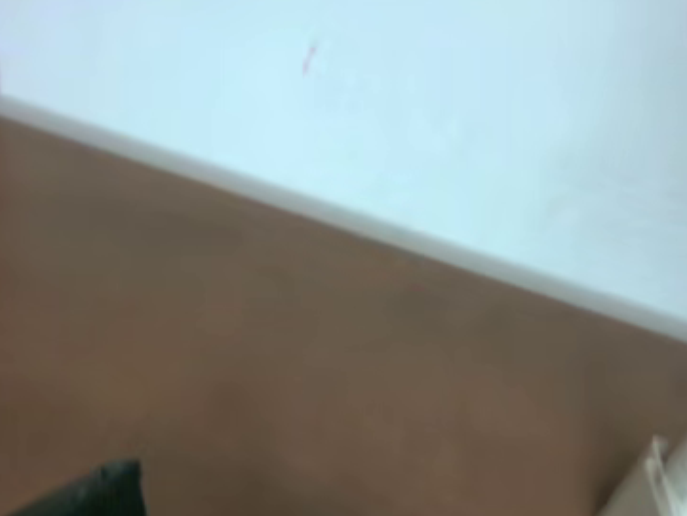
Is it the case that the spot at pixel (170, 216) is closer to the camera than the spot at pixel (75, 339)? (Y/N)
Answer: N
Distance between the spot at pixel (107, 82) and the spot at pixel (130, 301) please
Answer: Best guess: 283 mm.
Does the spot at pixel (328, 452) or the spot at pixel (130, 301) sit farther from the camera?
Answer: Looks like the spot at pixel (130, 301).
